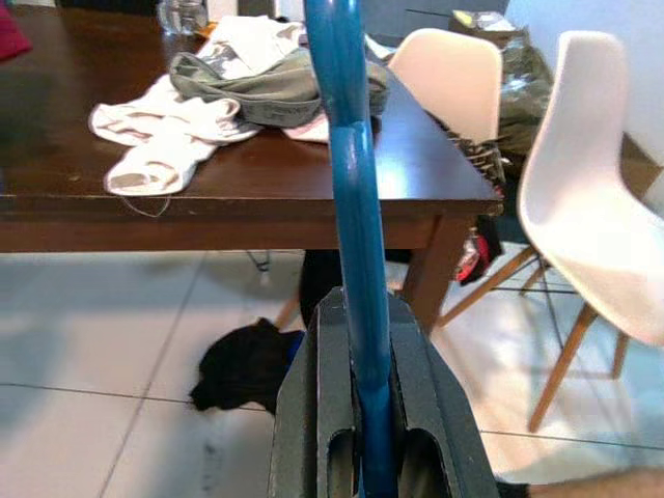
> What's the camera's distance to point (361,277), in inches? Use a full sentence.
The photo places point (361,277) at a depth of 2.6 inches.
> What's the camera's distance to point (593,361), in inches? Use a full sentence.
The photo places point (593,361) at a depth of 47.9 inches.
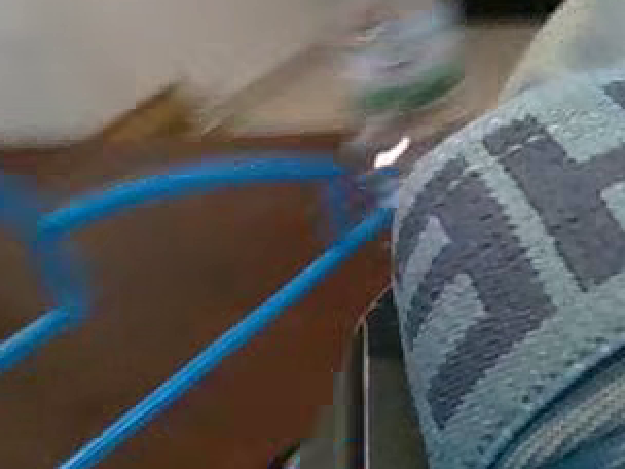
> What's the camera's distance to point (490,200), in inches? Use a full sentence.
The photo places point (490,200) at a depth of 2.8 inches.
> What's the camera's distance to point (521,430), in inches? Use a full sentence.
The photo places point (521,430) at a depth of 2.4 inches.
